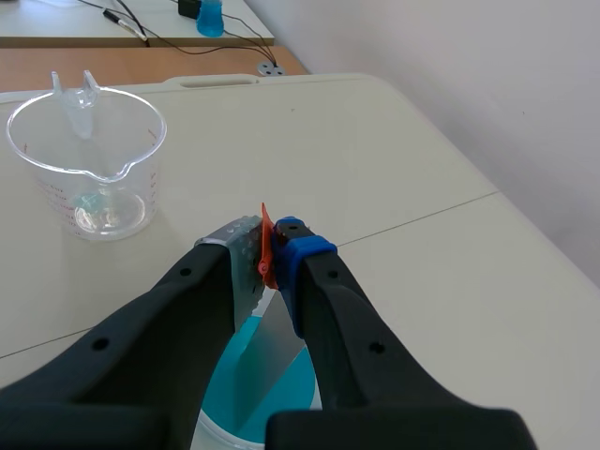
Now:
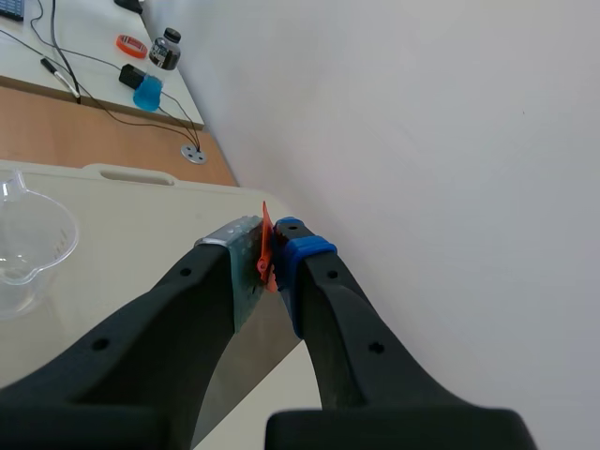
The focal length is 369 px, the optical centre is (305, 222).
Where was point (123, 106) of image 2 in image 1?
[190, 38]
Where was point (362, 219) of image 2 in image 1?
[486, 81]
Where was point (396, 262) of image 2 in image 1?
[543, 120]
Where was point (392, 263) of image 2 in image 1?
[537, 124]
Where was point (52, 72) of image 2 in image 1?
[116, 21]
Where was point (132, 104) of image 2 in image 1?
[198, 34]
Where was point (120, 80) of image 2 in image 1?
[180, 13]
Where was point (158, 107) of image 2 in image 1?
[224, 30]
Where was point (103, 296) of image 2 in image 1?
[214, 204]
